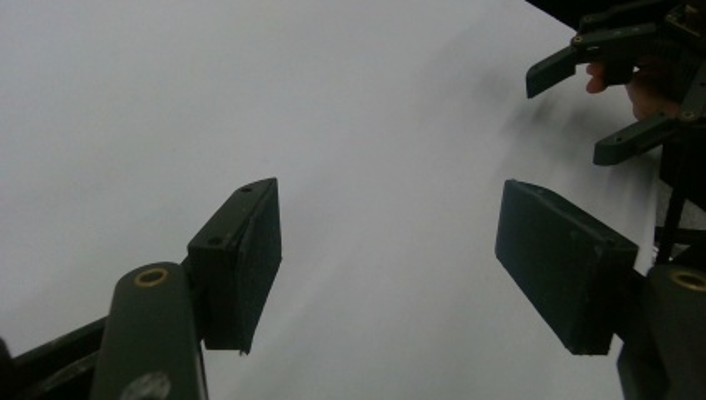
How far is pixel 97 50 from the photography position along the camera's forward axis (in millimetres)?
223

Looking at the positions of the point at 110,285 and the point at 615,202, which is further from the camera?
the point at 615,202

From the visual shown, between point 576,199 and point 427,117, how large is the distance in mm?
130

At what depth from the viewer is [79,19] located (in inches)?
9.14

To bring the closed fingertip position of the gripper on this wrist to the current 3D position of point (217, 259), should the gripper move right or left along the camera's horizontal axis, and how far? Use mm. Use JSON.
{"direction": "left", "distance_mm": 36}

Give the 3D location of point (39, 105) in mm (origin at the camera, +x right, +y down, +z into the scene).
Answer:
(-170, -51, 194)

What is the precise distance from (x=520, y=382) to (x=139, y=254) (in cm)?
20.0

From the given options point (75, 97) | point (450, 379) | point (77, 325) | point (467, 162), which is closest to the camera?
point (77, 325)

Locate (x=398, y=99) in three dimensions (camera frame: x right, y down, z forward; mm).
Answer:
(35, -77, 276)

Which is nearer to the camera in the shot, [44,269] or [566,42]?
[44,269]

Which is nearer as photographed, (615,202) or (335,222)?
(335,222)

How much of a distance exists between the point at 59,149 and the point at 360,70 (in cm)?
19.9

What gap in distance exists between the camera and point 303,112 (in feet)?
0.796

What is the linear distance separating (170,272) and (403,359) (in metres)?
0.136

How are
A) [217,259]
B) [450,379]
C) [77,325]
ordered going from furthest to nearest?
[450,379] > [77,325] > [217,259]

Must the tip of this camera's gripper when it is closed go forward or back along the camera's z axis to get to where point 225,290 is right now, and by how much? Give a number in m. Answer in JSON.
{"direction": "back", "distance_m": 0.039}

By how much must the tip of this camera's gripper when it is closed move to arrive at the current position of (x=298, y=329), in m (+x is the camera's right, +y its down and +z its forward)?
(-0.035, 0.059, 0.059)

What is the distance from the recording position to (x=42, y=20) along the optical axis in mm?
224

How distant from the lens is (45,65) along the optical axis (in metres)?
0.208

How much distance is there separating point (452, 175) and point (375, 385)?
144 mm

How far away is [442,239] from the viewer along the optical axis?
22.0 cm

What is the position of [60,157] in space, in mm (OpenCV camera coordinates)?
(-149, -22, 182)

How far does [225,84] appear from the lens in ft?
0.775

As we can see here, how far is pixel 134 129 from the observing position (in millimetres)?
201

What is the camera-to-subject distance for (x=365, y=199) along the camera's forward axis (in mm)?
219

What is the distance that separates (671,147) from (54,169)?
0.472 meters

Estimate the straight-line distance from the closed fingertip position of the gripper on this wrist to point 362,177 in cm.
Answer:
11.7
